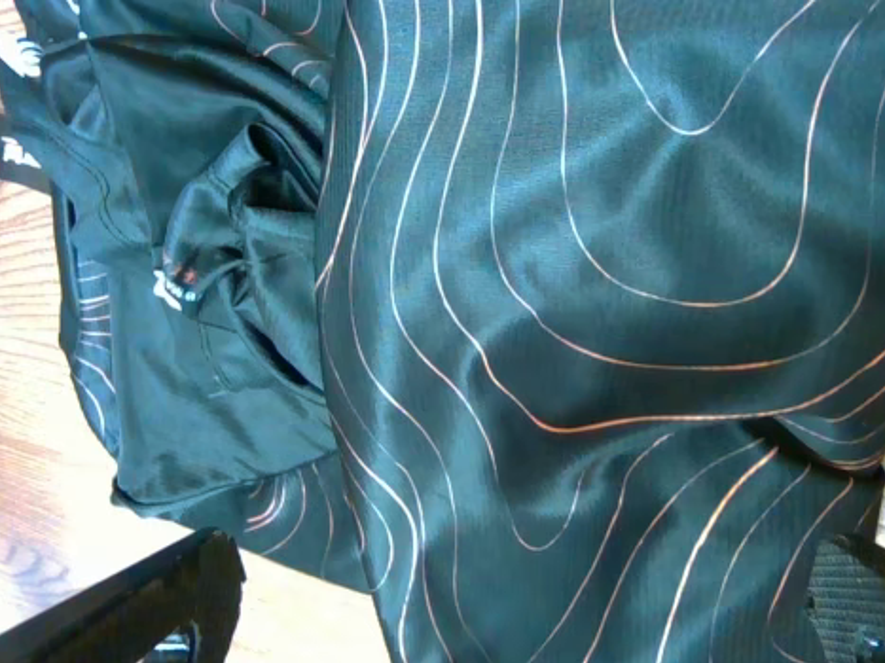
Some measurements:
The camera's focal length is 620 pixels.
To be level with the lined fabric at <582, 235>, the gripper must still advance 2.6 in.
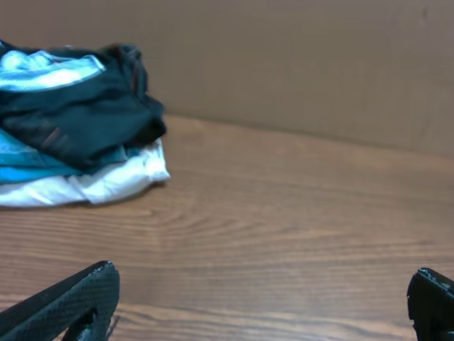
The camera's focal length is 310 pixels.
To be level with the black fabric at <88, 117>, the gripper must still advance 10.5 in.
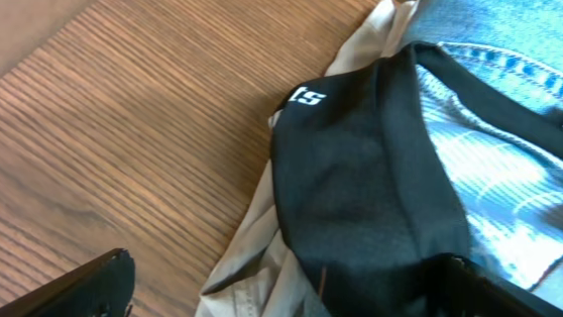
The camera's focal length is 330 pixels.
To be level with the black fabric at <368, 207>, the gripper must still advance 0.5 in.
